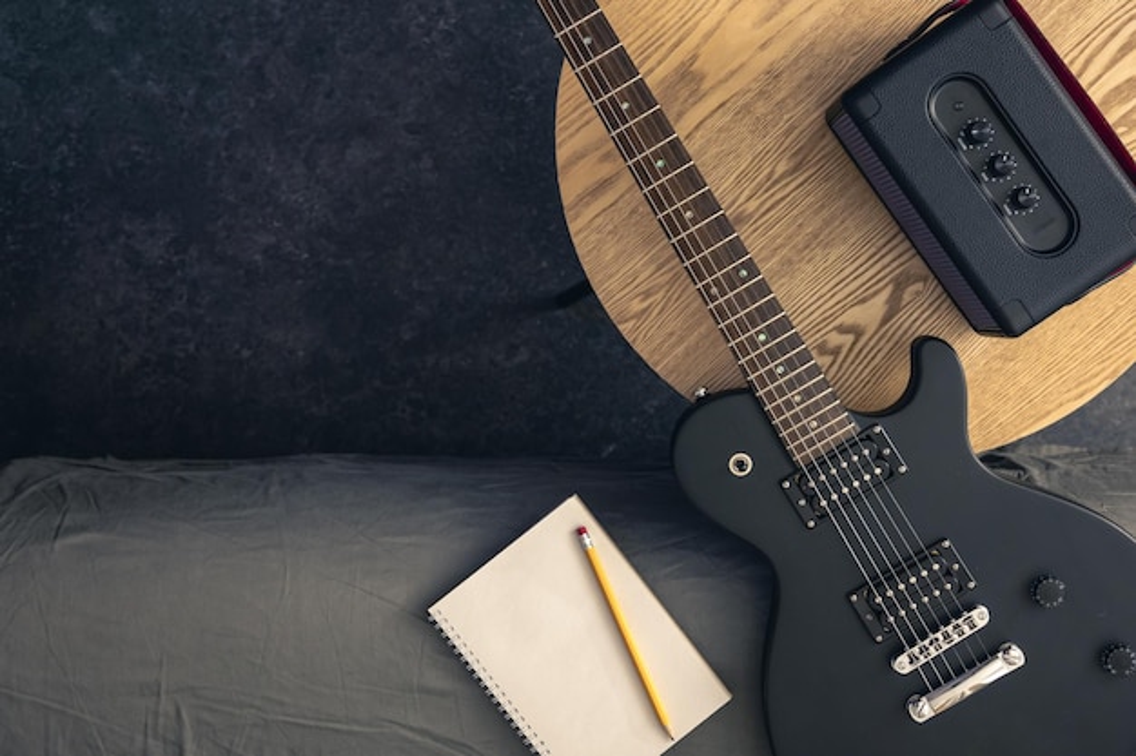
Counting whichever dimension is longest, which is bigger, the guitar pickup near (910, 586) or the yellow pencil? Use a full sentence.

Between the guitar pickup near (910, 586) and the yellow pencil, the one that would be longer end to end is the yellow pencil.

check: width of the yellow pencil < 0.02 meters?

yes

